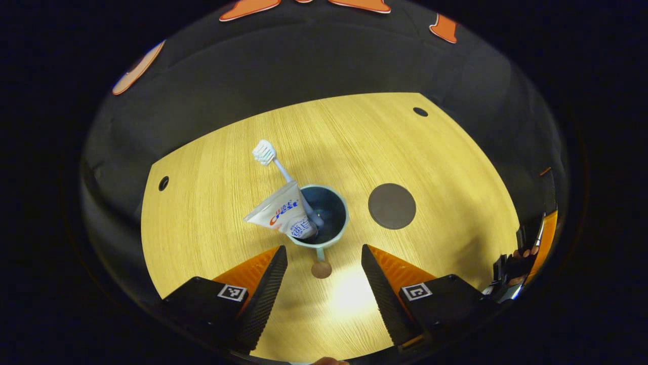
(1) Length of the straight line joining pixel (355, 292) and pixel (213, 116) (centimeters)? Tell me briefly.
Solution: Approximately 59.2 centimetres.
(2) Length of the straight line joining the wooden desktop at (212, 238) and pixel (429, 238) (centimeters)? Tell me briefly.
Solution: Approximately 43.6 centimetres.
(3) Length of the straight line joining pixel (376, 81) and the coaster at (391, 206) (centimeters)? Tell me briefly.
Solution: Approximately 43.8 centimetres.
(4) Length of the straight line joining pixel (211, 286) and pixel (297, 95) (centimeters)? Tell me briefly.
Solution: Approximately 49.3 centimetres.
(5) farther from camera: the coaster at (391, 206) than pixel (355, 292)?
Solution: Yep
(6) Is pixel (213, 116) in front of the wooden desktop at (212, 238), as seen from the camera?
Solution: Nope
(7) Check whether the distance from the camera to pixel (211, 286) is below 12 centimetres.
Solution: Yep
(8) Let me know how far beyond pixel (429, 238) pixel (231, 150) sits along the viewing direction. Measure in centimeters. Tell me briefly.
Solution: By about 12.3 centimetres.
